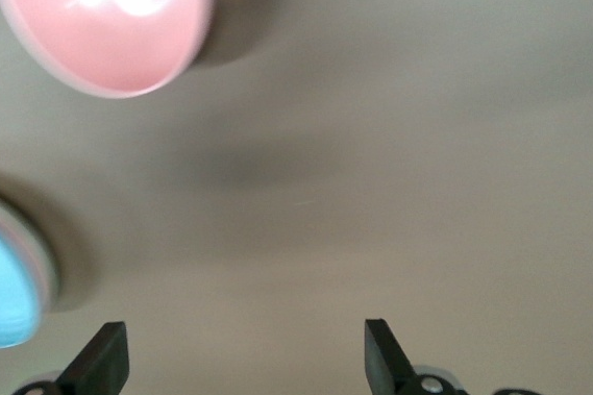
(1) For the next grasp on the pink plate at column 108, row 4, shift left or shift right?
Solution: left
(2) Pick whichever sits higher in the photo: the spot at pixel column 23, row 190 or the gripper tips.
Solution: the spot at pixel column 23, row 190
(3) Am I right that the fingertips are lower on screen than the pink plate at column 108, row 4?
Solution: yes
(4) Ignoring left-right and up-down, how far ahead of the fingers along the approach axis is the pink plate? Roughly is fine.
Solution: about 151 mm
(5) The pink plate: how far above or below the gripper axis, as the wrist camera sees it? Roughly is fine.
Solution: 171 mm up
